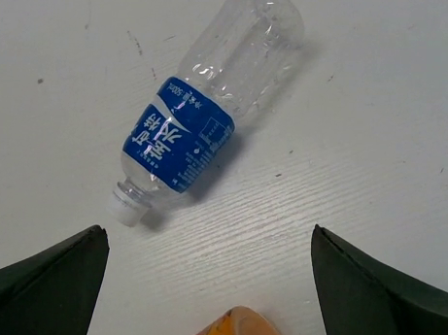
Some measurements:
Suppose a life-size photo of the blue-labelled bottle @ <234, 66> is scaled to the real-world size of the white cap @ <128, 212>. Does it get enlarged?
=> No.
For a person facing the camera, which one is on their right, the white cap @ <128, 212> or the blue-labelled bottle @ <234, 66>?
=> The white cap.
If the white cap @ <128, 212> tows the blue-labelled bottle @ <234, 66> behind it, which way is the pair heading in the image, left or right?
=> Left.
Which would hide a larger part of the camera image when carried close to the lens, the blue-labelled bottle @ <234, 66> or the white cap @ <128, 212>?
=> The blue-labelled bottle.
